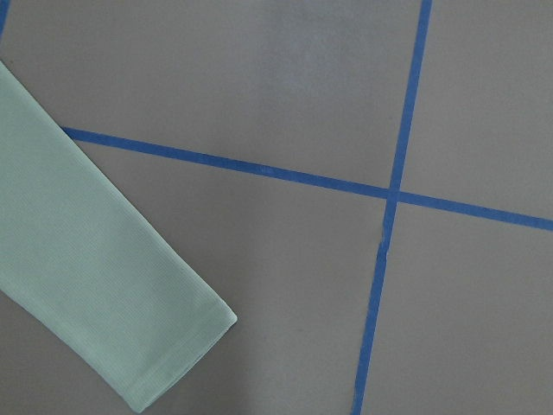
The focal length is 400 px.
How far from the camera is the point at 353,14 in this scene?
389mm

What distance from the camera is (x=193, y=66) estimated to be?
0.384m

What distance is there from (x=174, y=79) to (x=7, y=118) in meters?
0.163

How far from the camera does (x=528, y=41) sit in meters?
0.390

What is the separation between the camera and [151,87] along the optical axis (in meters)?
0.382

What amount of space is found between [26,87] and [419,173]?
1.261 feet

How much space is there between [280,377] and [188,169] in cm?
21.1

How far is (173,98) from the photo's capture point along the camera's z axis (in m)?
0.382

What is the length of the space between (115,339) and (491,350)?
1.146 ft

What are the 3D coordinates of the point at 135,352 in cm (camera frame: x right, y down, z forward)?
(-13.1, 13.5, 36.8)

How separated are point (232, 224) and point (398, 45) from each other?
236mm

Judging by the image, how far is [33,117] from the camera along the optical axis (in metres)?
0.378

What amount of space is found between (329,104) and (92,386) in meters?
0.344

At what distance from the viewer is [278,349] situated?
37.0cm

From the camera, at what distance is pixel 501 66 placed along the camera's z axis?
38.8 centimetres

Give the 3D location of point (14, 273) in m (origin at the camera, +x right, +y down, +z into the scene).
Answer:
(-0.245, 0.063, 0.371)

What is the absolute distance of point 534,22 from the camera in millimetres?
391

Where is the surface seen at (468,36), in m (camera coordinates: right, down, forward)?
(0.187, -0.165, 0.389)
